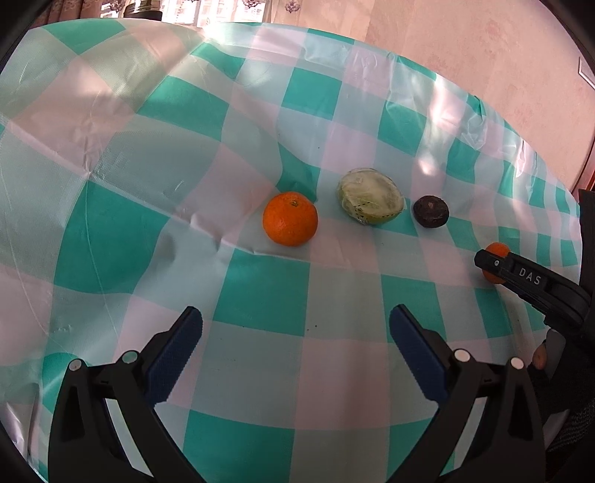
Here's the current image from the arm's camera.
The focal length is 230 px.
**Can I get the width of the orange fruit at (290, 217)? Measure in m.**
Best guess: 0.040 meters.

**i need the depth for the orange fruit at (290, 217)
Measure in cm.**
Its depth is about 15.8 centimeters.

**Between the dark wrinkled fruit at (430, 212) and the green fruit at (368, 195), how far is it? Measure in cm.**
~8.6 centimeters

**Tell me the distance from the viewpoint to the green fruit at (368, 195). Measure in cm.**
That's 19.0 centimeters.

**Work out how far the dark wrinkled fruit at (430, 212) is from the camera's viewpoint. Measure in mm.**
Estimated at 215 millimeters.

